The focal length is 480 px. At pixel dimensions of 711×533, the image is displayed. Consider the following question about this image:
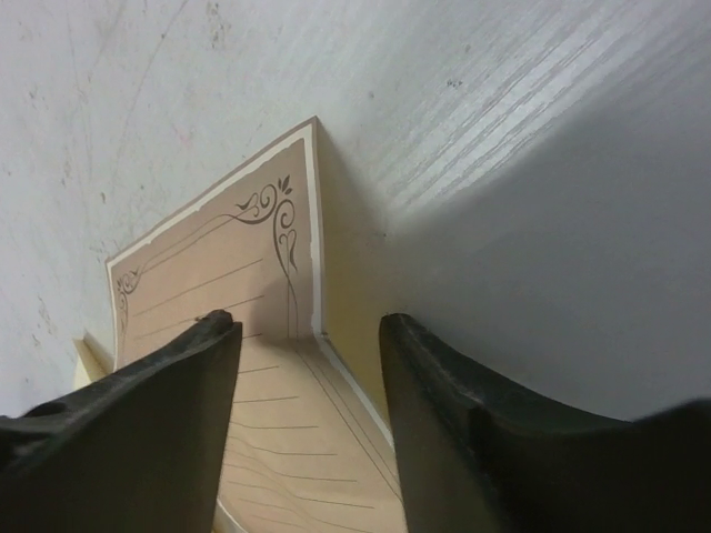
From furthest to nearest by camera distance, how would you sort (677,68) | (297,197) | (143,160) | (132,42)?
1. (143,160)
2. (132,42)
3. (297,197)
4. (677,68)

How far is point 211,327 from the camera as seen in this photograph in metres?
0.123

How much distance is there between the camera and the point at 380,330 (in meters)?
0.155

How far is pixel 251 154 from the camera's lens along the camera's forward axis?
0.547 feet

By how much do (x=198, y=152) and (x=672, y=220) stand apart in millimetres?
154

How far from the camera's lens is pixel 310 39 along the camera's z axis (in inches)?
5.34

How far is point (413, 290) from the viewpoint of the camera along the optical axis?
0.480 feet

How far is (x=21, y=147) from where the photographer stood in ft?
0.934

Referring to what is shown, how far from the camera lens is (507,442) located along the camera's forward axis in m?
0.057

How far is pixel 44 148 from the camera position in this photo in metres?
0.264

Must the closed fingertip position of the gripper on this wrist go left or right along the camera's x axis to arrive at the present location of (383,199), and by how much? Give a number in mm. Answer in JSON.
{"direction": "right", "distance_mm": 23}

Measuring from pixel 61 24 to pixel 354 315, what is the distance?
0.190 meters

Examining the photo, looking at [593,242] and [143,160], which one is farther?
[143,160]

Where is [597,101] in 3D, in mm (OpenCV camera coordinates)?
(49, -34, 102)

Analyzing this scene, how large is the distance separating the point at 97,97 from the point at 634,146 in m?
0.215

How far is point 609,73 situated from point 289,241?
97mm

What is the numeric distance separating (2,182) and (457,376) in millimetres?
373

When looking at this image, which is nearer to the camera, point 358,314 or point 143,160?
point 358,314

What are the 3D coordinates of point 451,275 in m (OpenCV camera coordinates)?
(0.026, 0.003, 0.137)

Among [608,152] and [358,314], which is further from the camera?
[358,314]

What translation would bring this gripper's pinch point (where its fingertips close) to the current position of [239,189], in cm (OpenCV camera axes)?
(-2.9, -4.7, 2.7)

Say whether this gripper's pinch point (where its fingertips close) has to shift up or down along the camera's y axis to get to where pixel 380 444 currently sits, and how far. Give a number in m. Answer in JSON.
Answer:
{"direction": "down", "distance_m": 0.040}

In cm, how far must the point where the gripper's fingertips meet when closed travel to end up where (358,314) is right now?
2.1

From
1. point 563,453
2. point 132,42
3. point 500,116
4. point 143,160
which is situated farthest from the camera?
point 143,160

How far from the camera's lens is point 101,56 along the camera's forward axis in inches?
7.82

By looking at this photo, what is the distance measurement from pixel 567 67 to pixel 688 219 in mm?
39

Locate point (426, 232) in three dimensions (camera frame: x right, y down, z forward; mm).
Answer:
(19, -9, 137)
